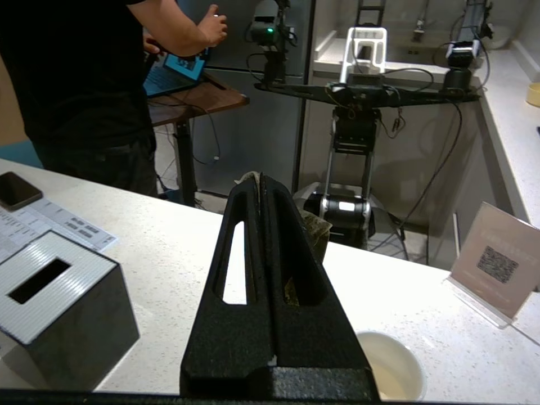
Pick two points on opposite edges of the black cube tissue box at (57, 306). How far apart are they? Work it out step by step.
Actual size ≈ 19.8 cm
Opposite edges: (17, 252), (106, 374)
Size in pixels = √((106 - 17)² + (374 - 252)²) = 151 px
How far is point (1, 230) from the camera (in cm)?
75.6
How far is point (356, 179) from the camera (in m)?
1.71
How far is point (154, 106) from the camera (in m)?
1.39
